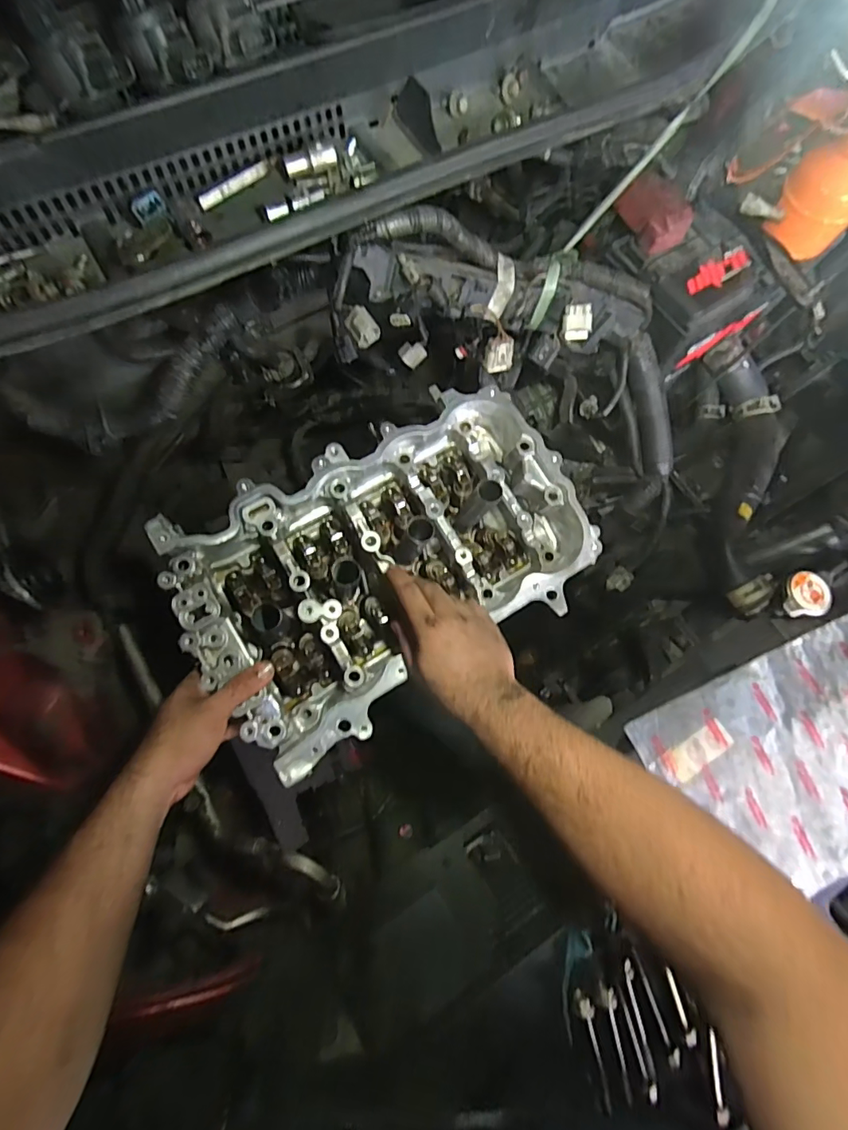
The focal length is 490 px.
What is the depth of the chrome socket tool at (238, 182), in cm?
35.9
